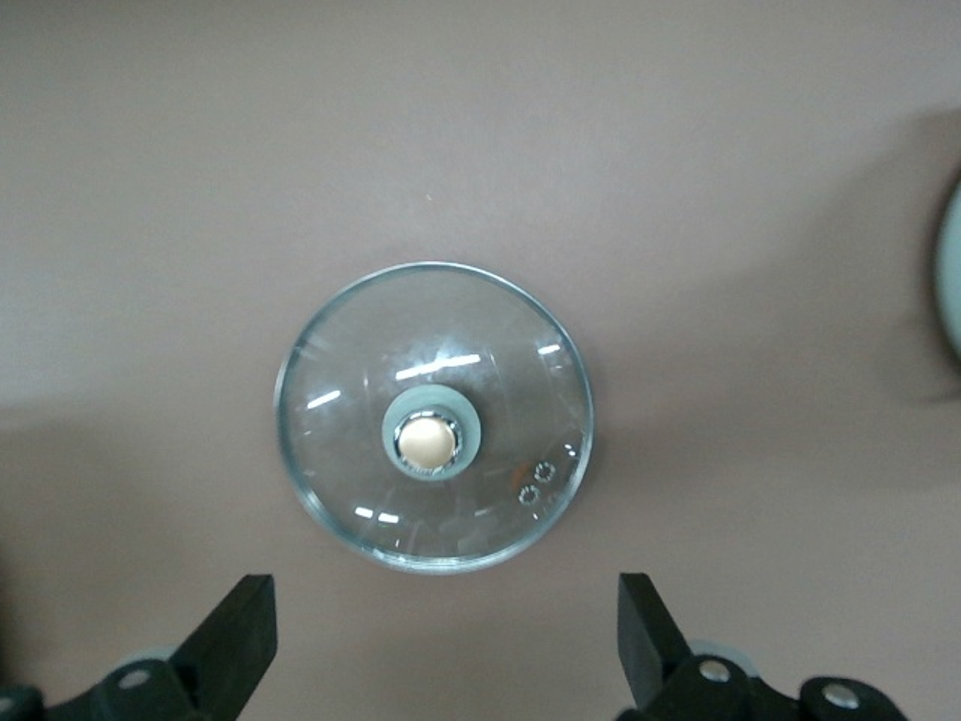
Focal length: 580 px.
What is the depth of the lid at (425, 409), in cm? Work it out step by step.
Real size ≈ 24.2 cm
Opposite edges: (323, 307), (547, 531)
Size in pixels = sqrt((547 - 323)^2 + (531 - 307)^2) = 317 px
Depth = focal length * real size / size in pixels = 580 * 24.2 / 317 = 44.3 cm
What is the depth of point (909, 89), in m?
0.402
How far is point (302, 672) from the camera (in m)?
0.480
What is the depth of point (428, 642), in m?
0.473
